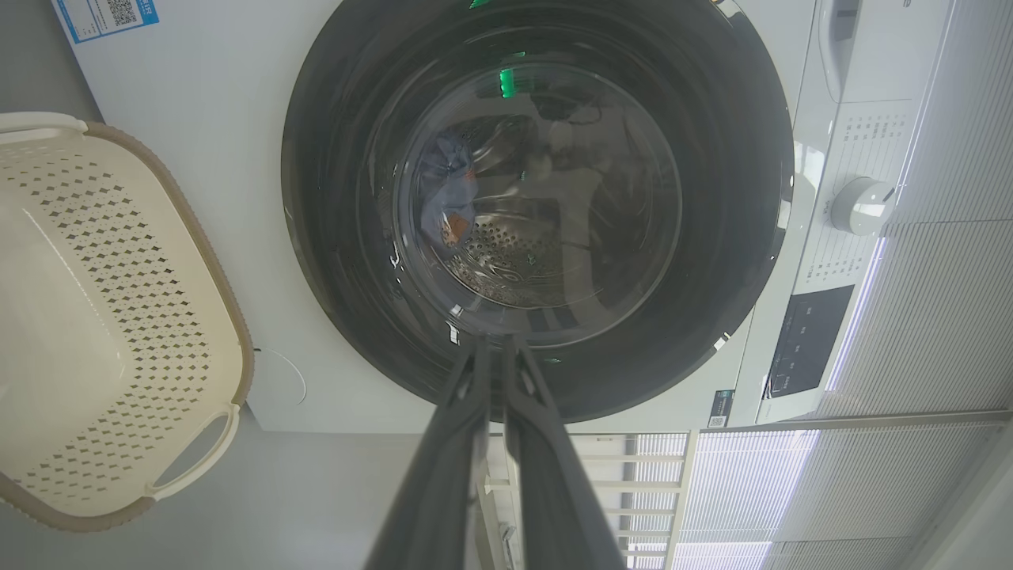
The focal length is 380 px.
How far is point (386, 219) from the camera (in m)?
0.38
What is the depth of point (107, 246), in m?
0.34
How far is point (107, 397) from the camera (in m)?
0.36
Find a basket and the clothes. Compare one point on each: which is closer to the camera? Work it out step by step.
Basket: pixel (103, 317), depth ≈ 36.7 cm
Clothes: pixel (447, 199), depth ≈ 42.8 cm
Comparison: 36.7 < 42.8
Closer to the camera: basket
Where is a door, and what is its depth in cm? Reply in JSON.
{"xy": [332, 199], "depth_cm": 34.6}
